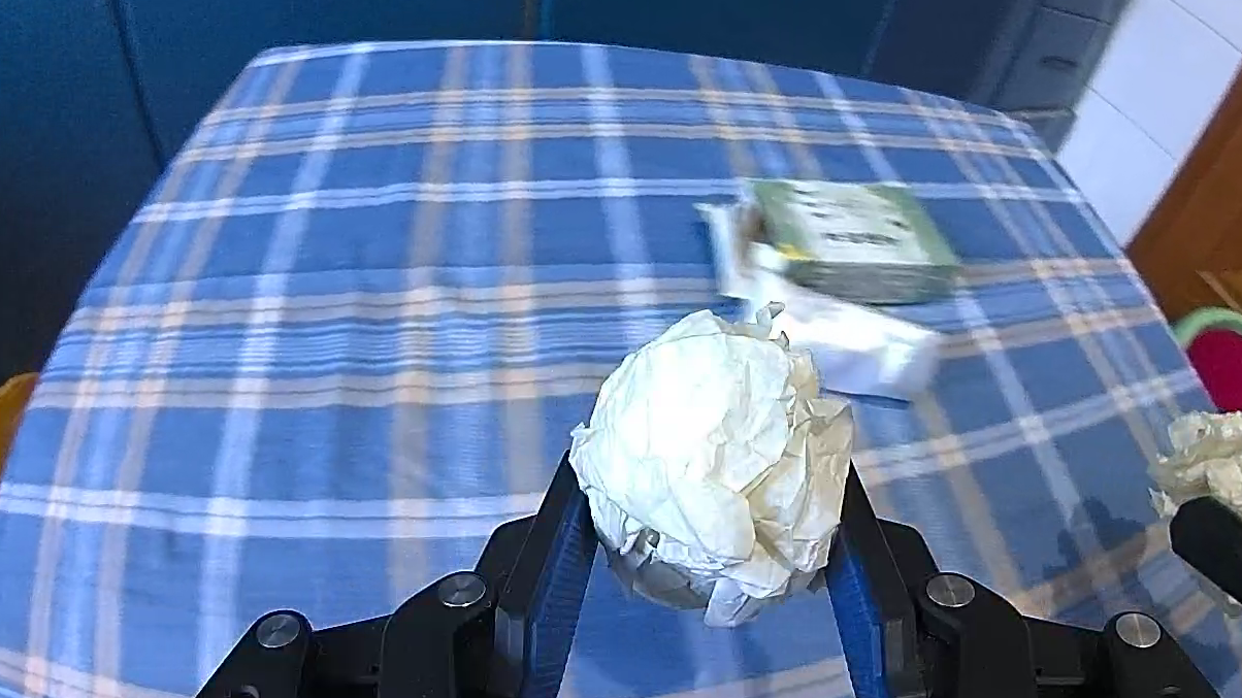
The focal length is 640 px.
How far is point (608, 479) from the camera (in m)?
0.095
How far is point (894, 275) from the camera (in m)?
0.254
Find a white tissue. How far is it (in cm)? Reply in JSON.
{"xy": [713, 453], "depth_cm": 9.0}
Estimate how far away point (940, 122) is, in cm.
40.8
